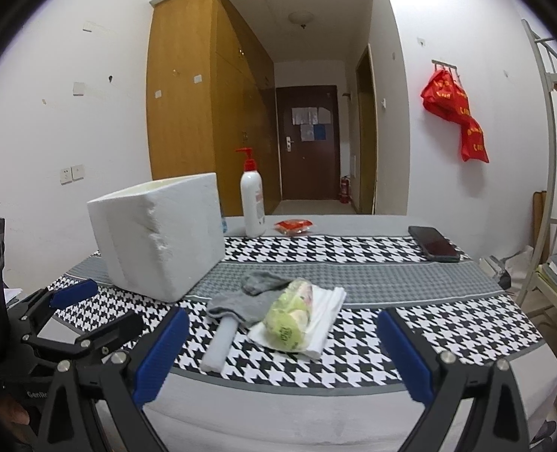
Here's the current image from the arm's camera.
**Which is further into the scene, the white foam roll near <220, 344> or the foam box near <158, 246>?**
The foam box

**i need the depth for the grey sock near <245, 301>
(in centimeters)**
27.6 centimeters

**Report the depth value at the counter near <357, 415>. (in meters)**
0.130 meters

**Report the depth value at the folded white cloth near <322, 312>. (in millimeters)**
245 millimeters

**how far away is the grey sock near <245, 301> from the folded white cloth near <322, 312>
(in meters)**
0.097 meters

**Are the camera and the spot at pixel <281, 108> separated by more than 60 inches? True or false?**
True

